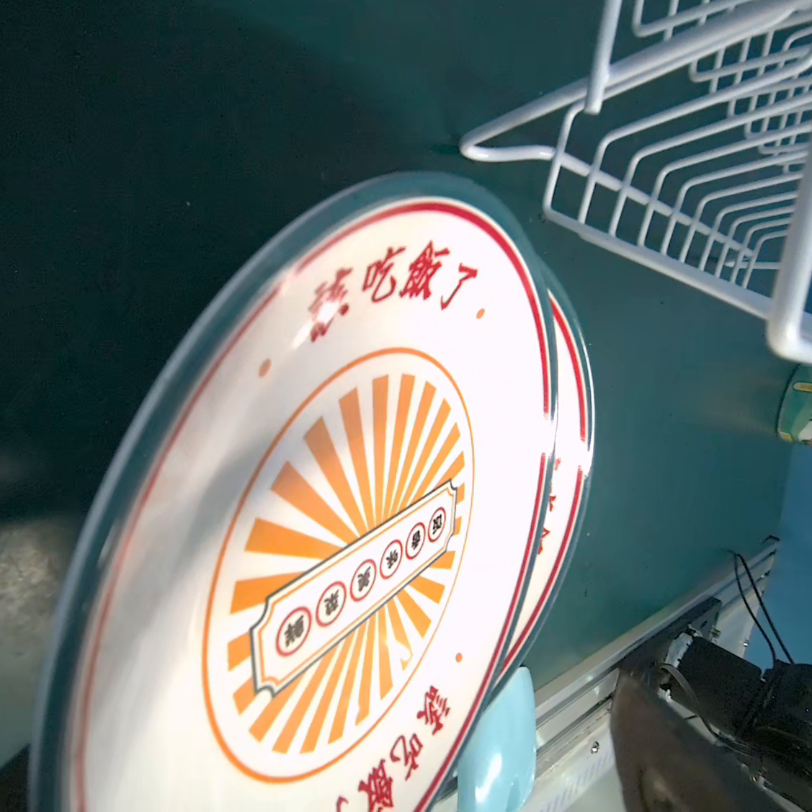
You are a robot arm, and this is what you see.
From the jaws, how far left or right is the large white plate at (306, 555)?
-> Left 0.015 m
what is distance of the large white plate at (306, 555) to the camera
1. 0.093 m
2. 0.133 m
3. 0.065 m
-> 2
